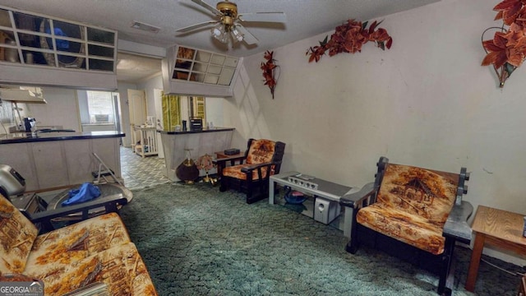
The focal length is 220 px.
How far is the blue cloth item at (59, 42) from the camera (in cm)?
280.5
